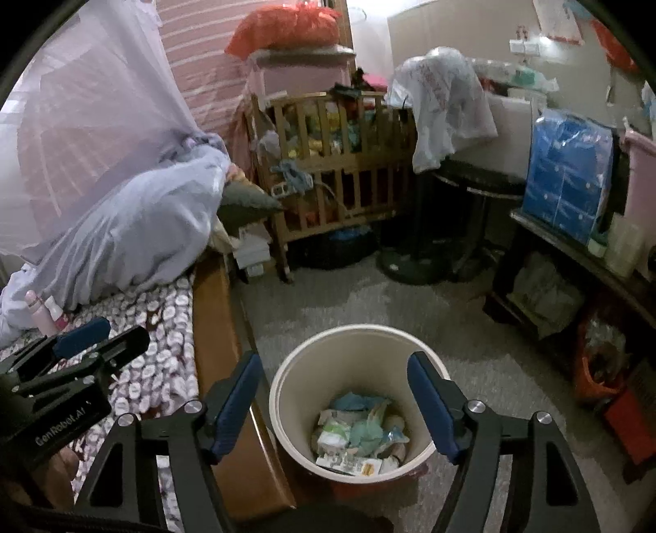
<question>Is pixel 479,259 nearer to the camera than pixel 190,170, or the other way round?</question>
<answer>Pixel 190,170.</answer>
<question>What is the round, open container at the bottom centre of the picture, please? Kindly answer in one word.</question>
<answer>Bin</answer>
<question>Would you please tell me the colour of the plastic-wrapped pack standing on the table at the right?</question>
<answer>The plastic-wrapped pack is blue.</answer>
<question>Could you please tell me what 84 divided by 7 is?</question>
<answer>84 divided by 7 is 12.</answer>
<question>In the actual world, the cream trash bin at 287,381 is how far from the wooden crib at 336,164 (inches)? Round it. Spell it out.</question>
<answer>Thirty-six inches.</answer>
<question>What's the distance to pixel 321,268 from the camera position (inches)? Round it. Spell it out.</question>
<answer>Forty-nine inches.</answer>
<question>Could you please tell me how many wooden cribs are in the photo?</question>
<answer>There is one wooden crib.</answer>
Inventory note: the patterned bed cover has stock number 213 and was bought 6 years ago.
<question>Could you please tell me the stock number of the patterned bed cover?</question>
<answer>The stock number of the patterned bed cover is 213.</answer>
<question>I'd like the distance from the camera to the cream trash bin at 287,381. I need it in inches. Round it. Spell it out.</question>
<answer>Fifteen inches.</answer>
